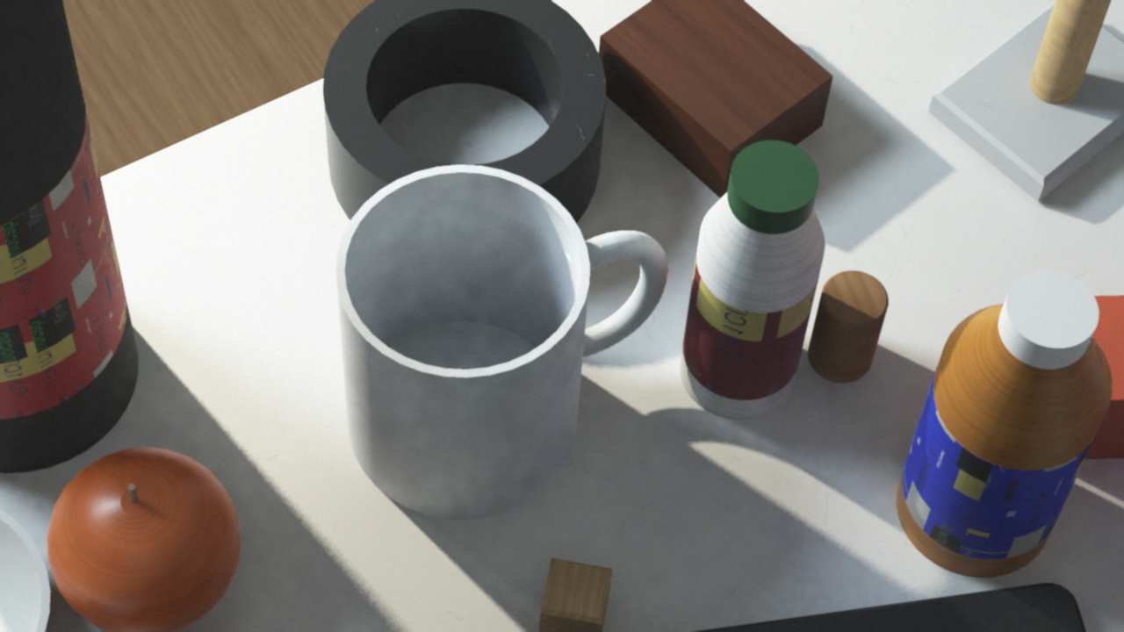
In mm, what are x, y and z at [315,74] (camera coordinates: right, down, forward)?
(-222, -218, 2172)

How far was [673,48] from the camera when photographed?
96.1 cm

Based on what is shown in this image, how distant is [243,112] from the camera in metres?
2.146

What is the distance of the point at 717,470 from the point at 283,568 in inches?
6.48

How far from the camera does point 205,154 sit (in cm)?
96.6

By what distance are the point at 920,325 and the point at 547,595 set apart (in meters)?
0.195

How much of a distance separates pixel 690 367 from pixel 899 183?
134 millimetres

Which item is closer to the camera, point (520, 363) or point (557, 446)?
point (520, 363)

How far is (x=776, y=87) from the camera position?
953mm

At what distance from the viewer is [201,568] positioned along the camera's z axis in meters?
0.817

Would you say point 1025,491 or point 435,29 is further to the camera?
point 435,29

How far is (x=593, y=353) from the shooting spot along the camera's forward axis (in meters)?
0.895

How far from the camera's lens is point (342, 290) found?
81.2 centimetres

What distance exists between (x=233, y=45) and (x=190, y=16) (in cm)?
5.2

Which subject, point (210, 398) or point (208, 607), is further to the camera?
point (210, 398)

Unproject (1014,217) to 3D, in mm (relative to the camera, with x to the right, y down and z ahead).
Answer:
(181, -40, 964)

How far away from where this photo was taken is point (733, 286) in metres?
0.836
